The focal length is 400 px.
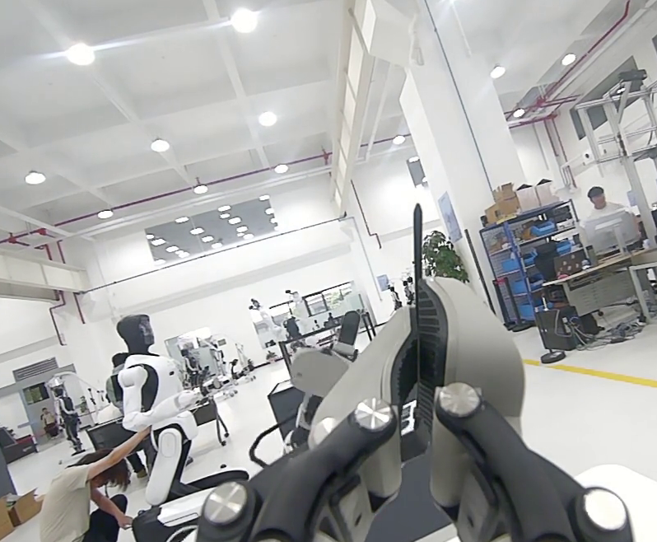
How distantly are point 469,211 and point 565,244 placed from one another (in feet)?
4.527

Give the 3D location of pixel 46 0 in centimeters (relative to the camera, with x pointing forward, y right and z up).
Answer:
(334.6, -214.2, 206.3)

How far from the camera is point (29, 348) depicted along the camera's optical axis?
6.510 m

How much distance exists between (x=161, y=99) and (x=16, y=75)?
133.0cm

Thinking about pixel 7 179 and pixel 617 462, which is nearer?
pixel 617 462

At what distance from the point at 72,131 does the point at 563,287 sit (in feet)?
18.362

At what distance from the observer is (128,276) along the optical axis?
7117 mm

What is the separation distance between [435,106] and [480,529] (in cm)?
430.1

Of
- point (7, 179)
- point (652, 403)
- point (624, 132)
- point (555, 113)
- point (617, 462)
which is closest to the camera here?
point (617, 462)

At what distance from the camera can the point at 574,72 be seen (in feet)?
19.060

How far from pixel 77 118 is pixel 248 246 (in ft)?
9.548

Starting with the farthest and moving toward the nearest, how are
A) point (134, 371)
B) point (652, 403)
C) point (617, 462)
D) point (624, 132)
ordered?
point (624, 132) > point (134, 371) > point (652, 403) > point (617, 462)

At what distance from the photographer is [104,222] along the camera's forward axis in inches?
273.65

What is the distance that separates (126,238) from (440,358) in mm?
7864

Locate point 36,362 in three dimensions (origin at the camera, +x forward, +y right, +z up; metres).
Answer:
(6.485, -4.349, -1.373)

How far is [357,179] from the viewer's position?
6.542 m

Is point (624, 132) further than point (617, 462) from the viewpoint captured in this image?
Yes

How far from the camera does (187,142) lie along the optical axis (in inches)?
225.63

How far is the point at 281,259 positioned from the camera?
22.273 ft

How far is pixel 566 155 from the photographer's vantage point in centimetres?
580.5

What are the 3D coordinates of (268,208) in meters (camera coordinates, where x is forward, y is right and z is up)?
(7.003, -0.877, 1.058)

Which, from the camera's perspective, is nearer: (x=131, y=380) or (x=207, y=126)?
(x=131, y=380)

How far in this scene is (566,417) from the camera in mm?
2307
